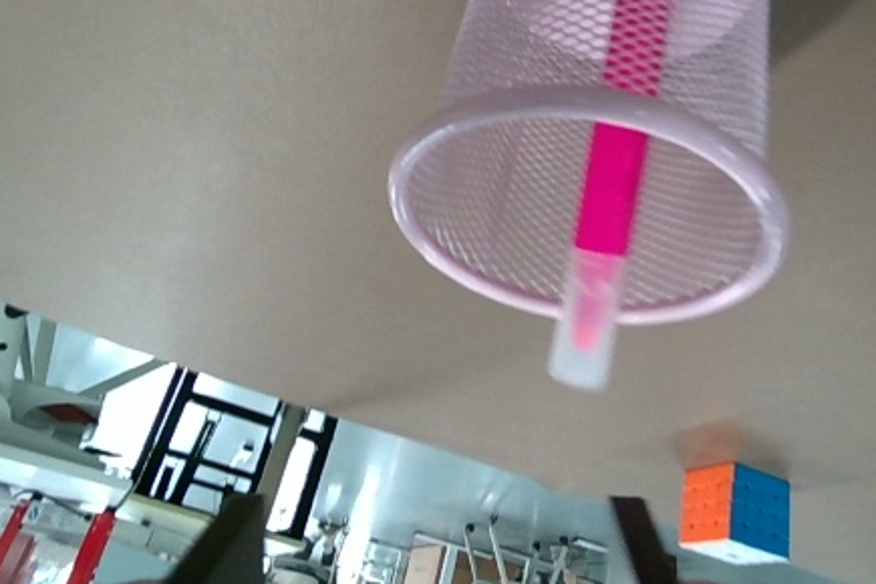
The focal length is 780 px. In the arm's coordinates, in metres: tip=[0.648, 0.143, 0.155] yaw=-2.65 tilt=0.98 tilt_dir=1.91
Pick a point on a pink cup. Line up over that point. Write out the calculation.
Pink cup: at (593, 85)
Going straight down, the gripper lands at: (521, 157)
Offset right in the picture ≈ 0.016 m
Offset up in the picture ≈ 0.060 m
Picture right, in the arm's axes = (cos(yaw), sin(yaw)) = (cos(-2.65), sin(-2.65)) = (-0.882, -0.472)
Picture up, in the arm's axes = (-sin(yaw), cos(yaw)) = (0.472, -0.882)
Move = offset right × picture right + offset up × picture up = 0.016 × (-0.882, -0.472) + 0.060 × (0.472, -0.882) = (0.014, -0.060) m
Target = tip + move = (0.648, 0.143) + (0.014, -0.060) = (0.662, 0.083) m
Distance to move = √(0.014² + (-0.060)²) = 0.062 m
Lined up to begin with (within 0.02 m)? 0.062 ≥ 0.02, so no
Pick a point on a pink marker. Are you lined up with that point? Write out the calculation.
Pink marker: at (613, 156)
Going straight down, the gripper lands at: (521, 157)
Offset right in the picture ≈ 0.024 m
Offset up in the picture ≈ 0.004 m
Picture right, in the arm's axes = (cos(yaw), sin(yaw)) = (cos(-2.65), sin(-2.65)) = (-0.882, -0.472)
Picture up, in the arm's axes = (-sin(yaw), cos(yaw)) = (0.472, -0.882)
Move = offset right × picture right + offset up × picture up = 0.024 × (-0.882, -0.472) + 0.004 × (0.472, -0.882) = (-0.019, -0.015) m
Target = tip + move = (0.648, 0.143) + (-0.019, -0.015) = (0.629, 0.128) m
Distance to move = √((-0.019)² + (-0.015)²) = 0.024 m
Lined up (within 0.02 m)? 0.024 ≥ 0.02, so no
